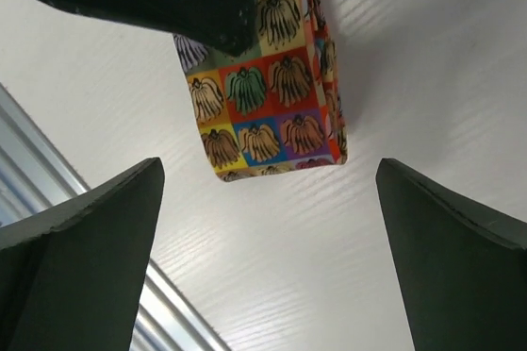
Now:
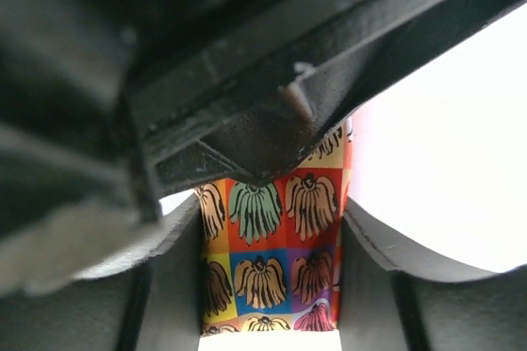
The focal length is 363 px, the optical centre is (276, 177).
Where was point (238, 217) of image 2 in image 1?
[234, 98]
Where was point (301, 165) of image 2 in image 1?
[276, 50]
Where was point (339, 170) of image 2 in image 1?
[304, 47]
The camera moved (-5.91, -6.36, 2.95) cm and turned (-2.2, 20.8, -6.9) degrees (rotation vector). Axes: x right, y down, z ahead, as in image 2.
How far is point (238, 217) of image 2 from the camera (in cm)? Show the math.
Match in image 1: (234, 98)
Lens distortion: small
With the camera's turn undone = (234, 98) rotated by (2.2, -20.8, 6.9) degrees = (100, 60)
Disparity in y = 60 - 217 = -157 px
Pixels from centre = 60 - 177 = -117 px
Depth = (focal length * move down - pixels from centre * move ahead) / disparity = (363 * (-6.36) - (-117) * 2.95) / (-157) = (-2308.68 - (-345.15)) / (-157) = -1963.53 / (-157) = 12.5 cm
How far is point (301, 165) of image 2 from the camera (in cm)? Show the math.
Match in image 1: (276, 50)
Lens distortion: small
With the camera's turn undone = (276, 50) rotated by (2.2, -20.8, 6.9) degrees = (155, 18)
Disparity in y = 18 - 165 = -147 px
Pixels from centre = 18 - 177 = -159 px
Depth = (focal length * move down - pixels from centre * move ahead) / disparity = (363 * (-6.36) - (-159) * 2.95) / (-147) = (-2308.68 - (-469.05)) / (-147) = -1839.63 / (-147) = 12.5 cm
